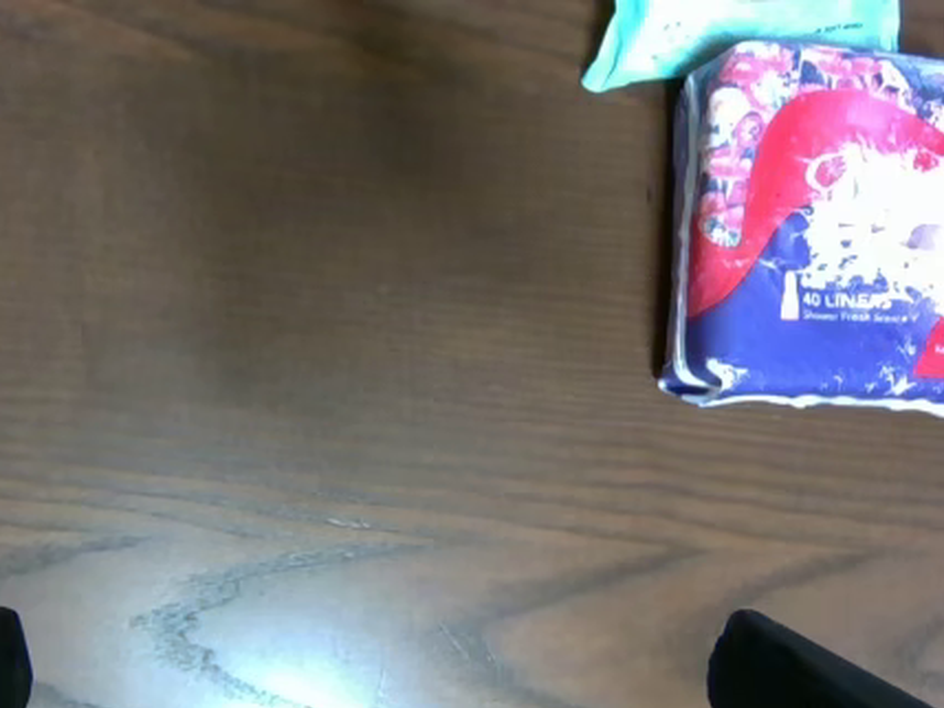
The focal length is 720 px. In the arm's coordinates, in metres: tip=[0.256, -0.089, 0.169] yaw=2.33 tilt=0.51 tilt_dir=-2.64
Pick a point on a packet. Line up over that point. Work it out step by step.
Packet: at (863, 297)
Spot straight below the gripper: (299, 501)
Gap right in the picture ≈ 0.185 m
Gap up in the picture ≈ 0.073 m
Picture right, in the arm's axes = (cos(yaw), sin(yaw)) = (cos(2.33), sin(2.33)) = (-0.688, 0.725)
Picture up, in the arm's axes = (-sin(yaw), cos(yaw)) = (-0.725, -0.688)
Move = gap right · picture right + gap up · picture up = 0.185 · (-0.688, 0.725) + 0.073 · (-0.725, -0.688) = (-0.180, 0.084) m
Target = tip + move = (0.256, -0.089) + (-0.180, 0.084) = (0.076, -0.005) m
Distance to move = √((-0.180)² + 0.084²) = 0.199 m
Lined up to begin with (within 0.02 m)? 0.199 ≥ 0.02, so no
